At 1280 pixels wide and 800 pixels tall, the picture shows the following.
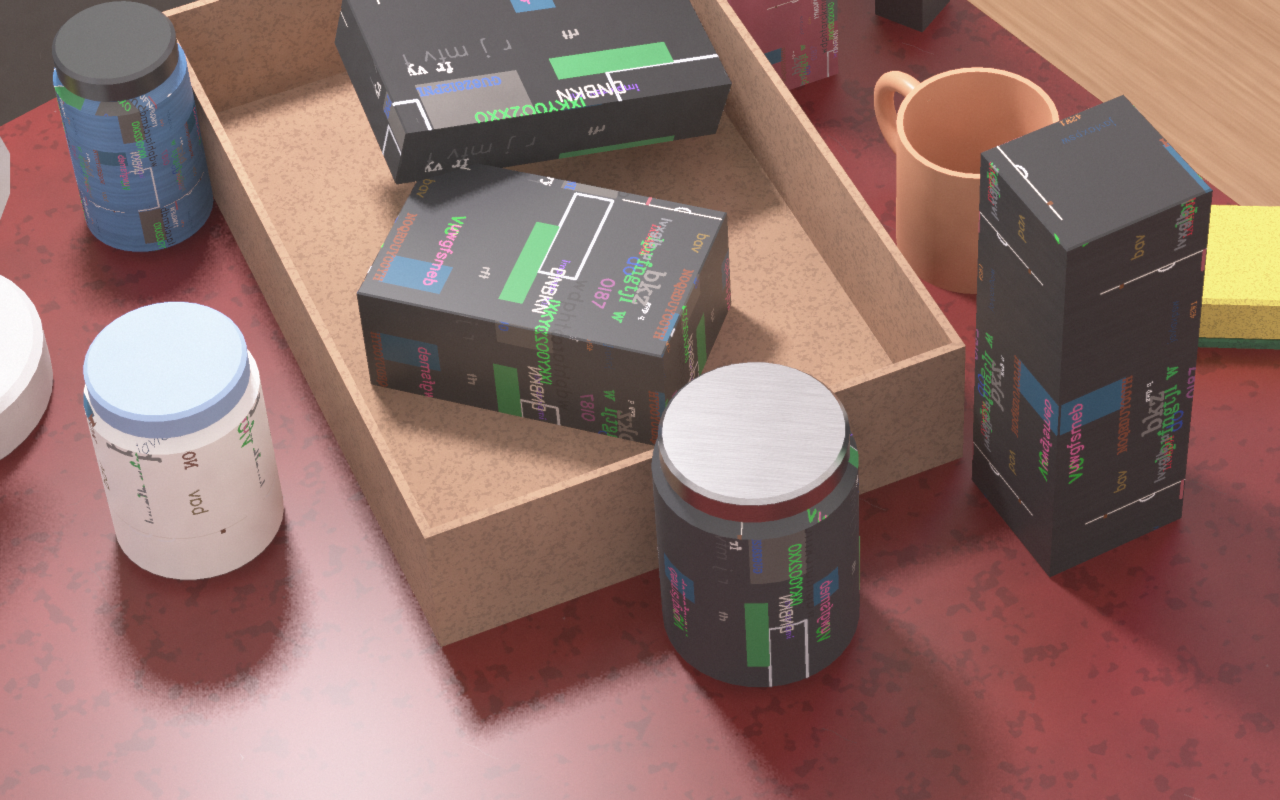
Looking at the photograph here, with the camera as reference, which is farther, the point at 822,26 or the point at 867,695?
the point at 822,26

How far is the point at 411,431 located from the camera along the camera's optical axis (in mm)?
1652

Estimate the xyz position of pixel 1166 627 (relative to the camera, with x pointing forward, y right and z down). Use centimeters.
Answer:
(155.4, 23.3, 10.1)

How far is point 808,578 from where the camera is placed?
1489mm

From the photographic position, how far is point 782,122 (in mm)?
1704

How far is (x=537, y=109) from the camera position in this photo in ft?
5.47

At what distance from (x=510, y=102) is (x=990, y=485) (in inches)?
11.56

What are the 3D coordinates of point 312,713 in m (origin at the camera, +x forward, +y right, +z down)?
(1.546, -0.144, 0.138)

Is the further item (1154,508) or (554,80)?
(554,80)

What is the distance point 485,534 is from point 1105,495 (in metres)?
0.28

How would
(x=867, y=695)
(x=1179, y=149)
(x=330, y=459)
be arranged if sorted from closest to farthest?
(x=867, y=695), (x=330, y=459), (x=1179, y=149)

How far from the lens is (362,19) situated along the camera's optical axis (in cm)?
168.2

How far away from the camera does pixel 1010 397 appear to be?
1536 millimetres

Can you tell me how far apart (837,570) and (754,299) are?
0.768 ft

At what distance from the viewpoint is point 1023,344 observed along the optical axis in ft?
4.92

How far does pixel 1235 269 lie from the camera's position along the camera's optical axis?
1655mm

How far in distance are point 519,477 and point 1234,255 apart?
0.35 m
